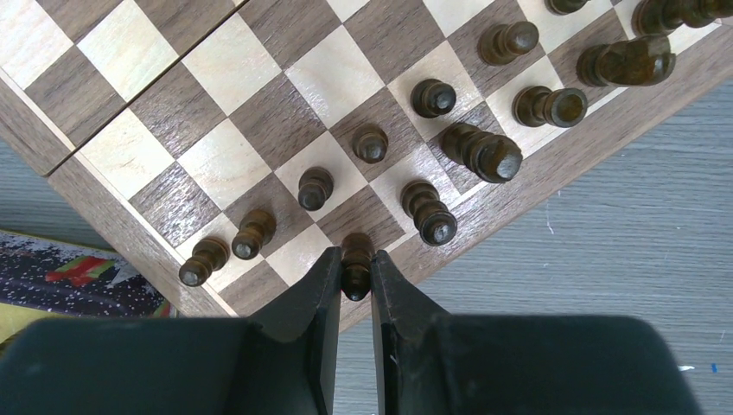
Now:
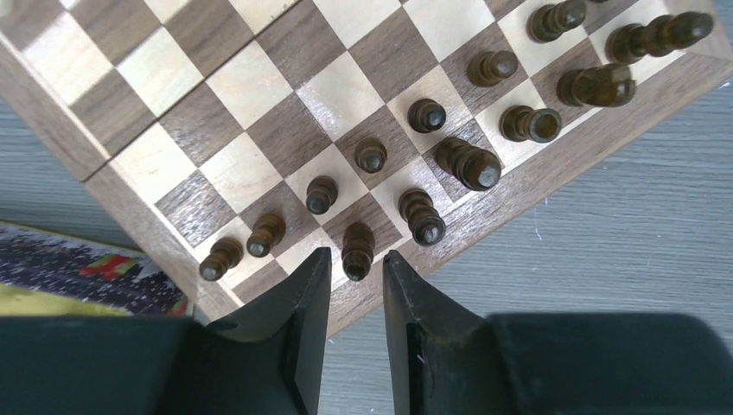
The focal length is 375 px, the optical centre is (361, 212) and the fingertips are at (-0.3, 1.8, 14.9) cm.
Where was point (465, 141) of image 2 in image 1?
[475, 126]
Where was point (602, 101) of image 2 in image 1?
[633, 79]
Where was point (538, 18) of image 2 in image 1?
out of view
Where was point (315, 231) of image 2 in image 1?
[309, 228]
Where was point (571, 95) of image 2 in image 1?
[595, 74]
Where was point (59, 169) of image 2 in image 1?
[19, 163]
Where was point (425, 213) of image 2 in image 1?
[433, 208]
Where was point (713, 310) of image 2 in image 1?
[730, 305]
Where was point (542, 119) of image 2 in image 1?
[565, 100]
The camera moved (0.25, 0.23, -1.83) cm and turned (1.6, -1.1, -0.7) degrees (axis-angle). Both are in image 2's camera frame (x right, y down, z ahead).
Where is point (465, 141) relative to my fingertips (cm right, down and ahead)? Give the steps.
Same point in image 1: (475, 126)
Lens distortion: small
Corrected for the turn = (475, 126) rotated by (-1.6, 1.1, 0.7) degrees = (483, 138)
Shift in x = 483 - 465 = 18 px
Pixels from centre = 483 - 361 = 122 px
Depth = (focal length × move right - pixels from centre × move ahead) / shift = (375 × 0.25 - 122 × (-1.83)) / 18 = (93.75 - (-223.26)) / 18 = 317.01 / 18 = 17.6 cm
Right of the camera = (x - centre x) × depth / focal length = (465 - 361) × 17.6 / 375 = 4.9 cm
Down from the camera = (y - centre y) × depth / focal length = (141 - 212) × 17.6 / 375 = -3.3 cm
From the fingertips = (right, down, depth) - fingertips = (4.9, -3.3, 17.6) - (-0.3, 1.8, 14.9) = (5.2, -5.1, 2.7) cm
Between the fingers? no
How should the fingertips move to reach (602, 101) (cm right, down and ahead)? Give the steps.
Same point in image 1: (633, 79)
Lens distortion: small
Corrected for the turn = (633, 79) rotated by (-1.6, 1.1, 0.7) degrees = (643, 92)
Shift in x = 643 - 602 = 41 px
Pixels from centre = 643 - 361 = 282 px
Depth = (focal length × move right - pixels from centre × move ahead) / shift = (375 × 0.25 - 282 × (-1.83)) / 41 = (93.75 - (-516.06)) / 41 = 609.81 / 41 = 14.9 cm
Right of the camera = (x - centre x) × depth / focal length = (602 - 361) × 14.9 / 375 = 9.6 cm
Down from the camera = (y - centre y) × depth / focal length = (101 - 212) × 14.9 / 375 = -4.4 cm
From the fingertips = (right, down, depth) - fingertips = (9.6, -4.4, 14.9) - (-0.3, 1.8, 14.9) = (9.9, -6.2, 0.0) cm
Between the fingers? no
